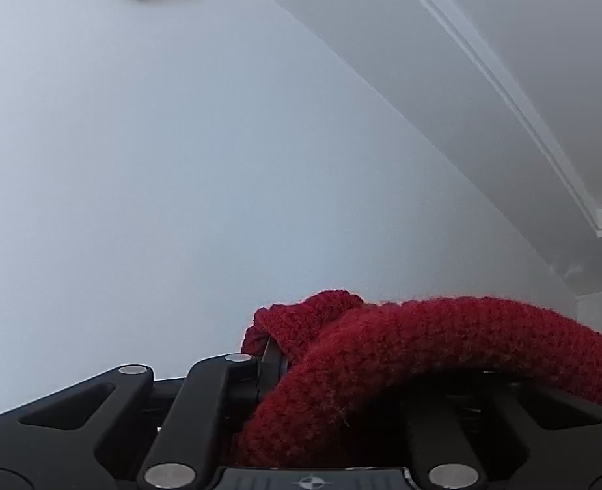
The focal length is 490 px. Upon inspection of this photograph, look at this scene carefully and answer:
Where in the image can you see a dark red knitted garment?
(471, 344)

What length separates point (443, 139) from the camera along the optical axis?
1.529 metres

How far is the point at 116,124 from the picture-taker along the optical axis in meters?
0.822

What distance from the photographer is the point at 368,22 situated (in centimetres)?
120.6

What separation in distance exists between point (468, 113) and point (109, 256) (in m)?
1.159

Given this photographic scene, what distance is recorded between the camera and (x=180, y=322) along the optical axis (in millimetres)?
848

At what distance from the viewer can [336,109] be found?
1.228 m

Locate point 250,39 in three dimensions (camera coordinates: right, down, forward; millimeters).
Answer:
(-122, -490, 1073)

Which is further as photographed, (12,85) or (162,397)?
(12,85)

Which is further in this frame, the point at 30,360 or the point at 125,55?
the point at 125,55

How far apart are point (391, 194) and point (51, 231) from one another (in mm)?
910

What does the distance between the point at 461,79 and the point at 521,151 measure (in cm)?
38.6

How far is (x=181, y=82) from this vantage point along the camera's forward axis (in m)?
0.927

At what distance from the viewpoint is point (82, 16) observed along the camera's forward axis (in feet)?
2.607

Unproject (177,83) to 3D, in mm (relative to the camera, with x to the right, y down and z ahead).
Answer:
(-255, -328, 922)

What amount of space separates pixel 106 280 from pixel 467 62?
1.116 meters

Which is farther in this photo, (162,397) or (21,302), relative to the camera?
(21,302)

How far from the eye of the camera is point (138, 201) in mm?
832
